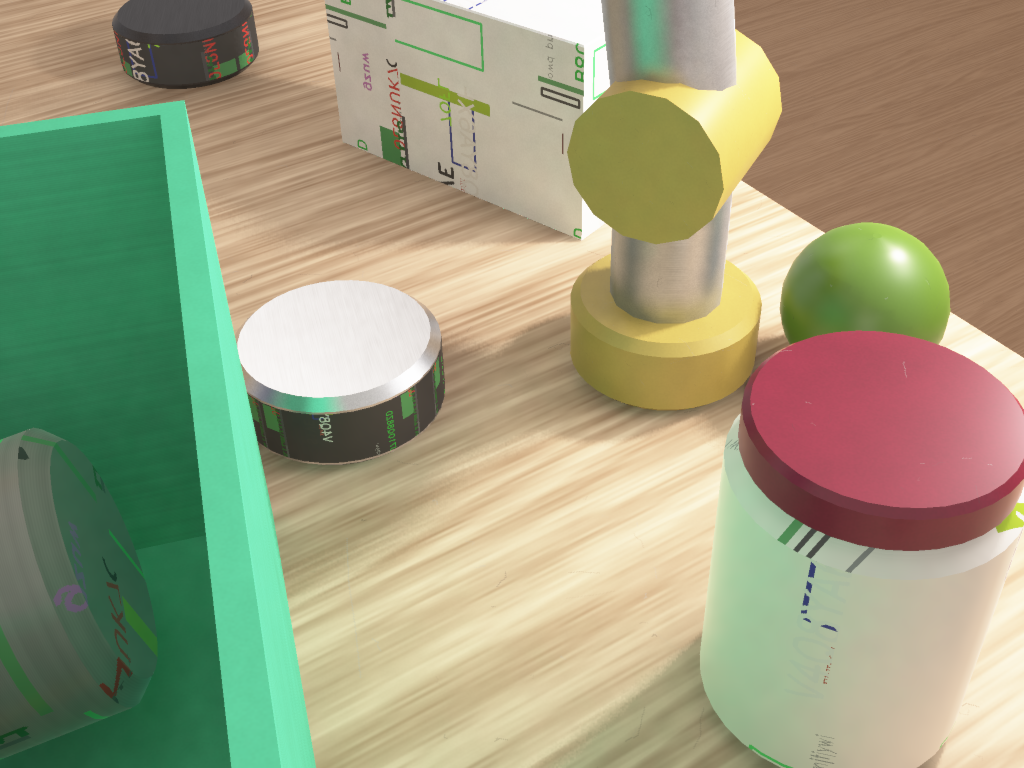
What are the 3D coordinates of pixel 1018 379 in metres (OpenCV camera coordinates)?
(0.212, -0.002, 0.508)

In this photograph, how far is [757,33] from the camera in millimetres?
2992

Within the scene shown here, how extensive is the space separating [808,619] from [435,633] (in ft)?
0.46

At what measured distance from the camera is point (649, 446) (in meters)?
0.48

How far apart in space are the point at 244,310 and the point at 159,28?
0.26 meters

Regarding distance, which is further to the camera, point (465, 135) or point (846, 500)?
point (465, 135)

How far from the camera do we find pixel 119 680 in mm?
324

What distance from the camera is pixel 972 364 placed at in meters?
0.33

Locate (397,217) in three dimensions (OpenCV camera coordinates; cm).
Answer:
(-5.8, -8.5, 61.9)

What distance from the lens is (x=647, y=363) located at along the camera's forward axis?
1.573 ft

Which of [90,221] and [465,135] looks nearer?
[90,221]

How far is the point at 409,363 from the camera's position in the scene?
1.543 ft

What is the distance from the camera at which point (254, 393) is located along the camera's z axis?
1.522ft

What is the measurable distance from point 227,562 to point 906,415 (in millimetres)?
188

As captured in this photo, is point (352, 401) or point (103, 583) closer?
point (103, 583)

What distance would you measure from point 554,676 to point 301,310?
0.624ft

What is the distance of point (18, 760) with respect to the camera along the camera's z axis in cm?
37.5

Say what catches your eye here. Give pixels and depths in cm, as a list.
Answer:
- box [474,94]: 59.3 cm
- can [185,41]: 71.6 cm
